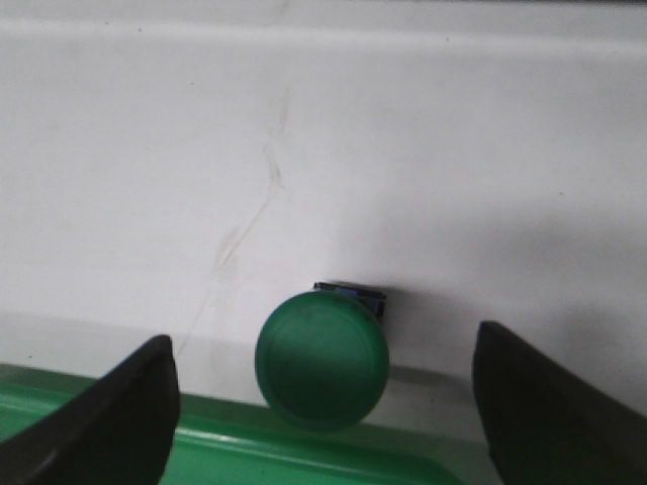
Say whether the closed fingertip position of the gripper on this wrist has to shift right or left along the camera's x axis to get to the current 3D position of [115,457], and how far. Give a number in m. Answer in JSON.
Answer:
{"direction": "left", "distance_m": 0.037}

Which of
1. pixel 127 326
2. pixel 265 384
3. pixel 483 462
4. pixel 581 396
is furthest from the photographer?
pixel 127 326

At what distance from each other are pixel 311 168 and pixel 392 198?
39 millimetres

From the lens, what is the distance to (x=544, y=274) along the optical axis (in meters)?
0.208

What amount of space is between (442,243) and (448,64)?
8.0 cm

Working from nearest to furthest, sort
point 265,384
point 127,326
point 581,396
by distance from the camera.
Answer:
point 581,396 < point 265,384 < point 127,326

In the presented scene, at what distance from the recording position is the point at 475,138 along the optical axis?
0.217 meters

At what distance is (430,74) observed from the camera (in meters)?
0.223

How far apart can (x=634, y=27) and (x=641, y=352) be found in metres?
0.135

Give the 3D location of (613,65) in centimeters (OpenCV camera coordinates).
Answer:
(12.3, -7.0, 21.2)

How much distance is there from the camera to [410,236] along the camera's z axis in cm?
21.7

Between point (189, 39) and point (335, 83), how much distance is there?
0.248 ft

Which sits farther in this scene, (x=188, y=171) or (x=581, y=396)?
(x=188, y=171)

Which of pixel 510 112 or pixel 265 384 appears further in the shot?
pixel 510 112

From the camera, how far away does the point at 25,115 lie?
0.252 m

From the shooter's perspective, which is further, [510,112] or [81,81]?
[81,81]

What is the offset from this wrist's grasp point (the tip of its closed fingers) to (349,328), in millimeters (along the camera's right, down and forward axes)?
(5, -4, 26)

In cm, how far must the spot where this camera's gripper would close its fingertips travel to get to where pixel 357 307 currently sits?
3.1

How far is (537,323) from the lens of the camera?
0.206 meters

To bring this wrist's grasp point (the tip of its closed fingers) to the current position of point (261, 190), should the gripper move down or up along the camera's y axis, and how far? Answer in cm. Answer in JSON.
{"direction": "up", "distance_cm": 5.1}

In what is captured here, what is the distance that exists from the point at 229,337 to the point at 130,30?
0.158 meters

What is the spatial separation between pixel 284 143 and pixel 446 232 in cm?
8.3

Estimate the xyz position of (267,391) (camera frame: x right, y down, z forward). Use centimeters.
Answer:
(-1.5, 4.6, 14.3)

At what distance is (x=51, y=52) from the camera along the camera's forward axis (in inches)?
9.98

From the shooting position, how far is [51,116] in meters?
0.250

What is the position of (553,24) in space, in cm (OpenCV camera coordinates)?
(10.1, -8.9, 21.7)

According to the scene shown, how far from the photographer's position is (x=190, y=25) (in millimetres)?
243
